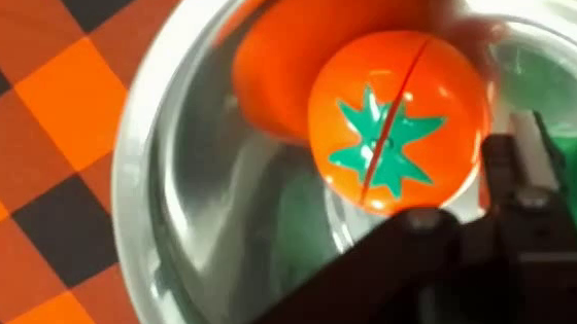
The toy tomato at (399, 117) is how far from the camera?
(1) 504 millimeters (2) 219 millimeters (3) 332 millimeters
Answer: (2) 219 millimeters
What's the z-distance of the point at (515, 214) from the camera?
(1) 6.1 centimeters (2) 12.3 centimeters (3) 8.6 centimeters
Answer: (2) 12.3 centimeters
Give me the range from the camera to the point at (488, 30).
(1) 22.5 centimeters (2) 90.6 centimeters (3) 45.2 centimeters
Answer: (1) 22.5 centimeters
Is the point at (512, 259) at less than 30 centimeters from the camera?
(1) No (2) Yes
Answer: (2) Yes
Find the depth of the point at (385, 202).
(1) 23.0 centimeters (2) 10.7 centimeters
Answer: (1) 23.0 centimeters
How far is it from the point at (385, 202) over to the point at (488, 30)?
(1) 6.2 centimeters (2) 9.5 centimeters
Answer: (1) 6.2 centimeters
